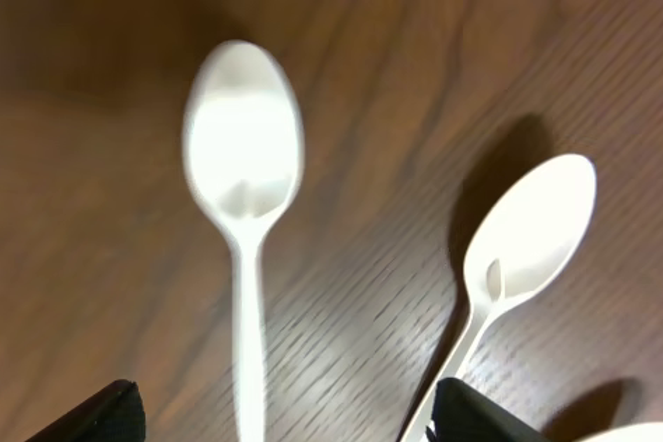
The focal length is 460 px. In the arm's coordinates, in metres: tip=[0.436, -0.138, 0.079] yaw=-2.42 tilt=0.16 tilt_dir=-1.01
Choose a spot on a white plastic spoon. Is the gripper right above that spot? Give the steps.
White plastic spoon: pixel (242, 140)
Spot straight below the gripper: (275, 280)
Offset right in the image ≈ -0.010 m
Offset up in the image ≈ 0.053 m
Image right, in the arm's axes = (cos(yaw), sin(yaw)) = (cos(-2.42), sin(-2.42)) = (-0.751, -0.661)
Image up, in the arm's axes = (-sin(yaw), cos(yaw)) = (0.661, -0.751)
Move = offset right × image right + offset up × image up = -0.010 × (-0.751, -0.661) + 0.053 × (0.661, -0.751) = (0.043, -0.033) m
New position = tip + move = (0.436, -0.138) + (0.043, -0.033) = (0.479, -0.171) m
Distance to move = √(0.043² + (-0.033)²) = 0.054 m
Lined up (within 0.02 m)? 0.054 ≥ 0.02, so no
